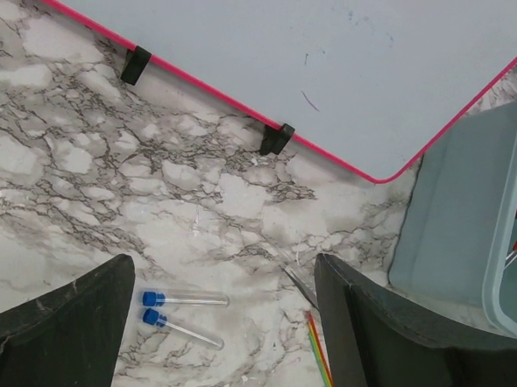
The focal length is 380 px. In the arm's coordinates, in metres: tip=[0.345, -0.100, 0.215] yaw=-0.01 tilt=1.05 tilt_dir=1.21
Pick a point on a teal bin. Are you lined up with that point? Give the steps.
Teal bin: pixel (515, 148)
Spot straight below the gripper: (111, 252)
Gap right in the picture ≈ 0.390 m
Gap up in the picture ≈ 0.111 m
Picture right, in the arm's axes = (cos(yaw), sin(yaw)) = (cos(-0.01), sin(-0.01)) = (1.000, -0.010)
Picture up, in the arm's axes = (-sin(yaw), cos(yaw)) = (0.010, 1.000)
Move = gap right × picture right + gap up × picture up = 0.390 × (1.000, -0.010) + 0.111 × (0.010, 1.000) = (0.391, 0.107) m
Target = tip + move = (0.345, -0.100) + (0.391, 0.107) = (0.736, 0.007) m
Length of the move = √(0.391² + 0.107²) = 0.405 m
Lined up (within 0.02 m)? 0.405 ≥ 0.02, so no
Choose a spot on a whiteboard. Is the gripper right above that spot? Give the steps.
Whiteboard: pixel (365, 72)
Spot straight below the gripper: (111, 252)
Gap right in the picture ≈ 0.201 m
Gap up in the picture ≈ 0.166 m
Picture right, in the arm's axes = (cos(yaw), sin(yaw)) = (cos(-0.01), sin(-0.01)) = (1.000, -0.010)
Picture up, in the arm's axes = (-sin(yaw), cos(yaw)) = (0.010, 1.000)
Move = gap right × picture right + gap up × picture up = 0.201 × (1.000, -0.010) + 0.166 × (0.010, 1.000) = (0.203, 0.164) m
Target = tip + move = (0.345, -0.100) + (0.203, 0.164) = (0.548, 0.064) m
Length of the move = √(0.203² + 0.164²) = 0.261 m
Lined up (within 0.02 m)? 0.261 ≥ 0.02, so no
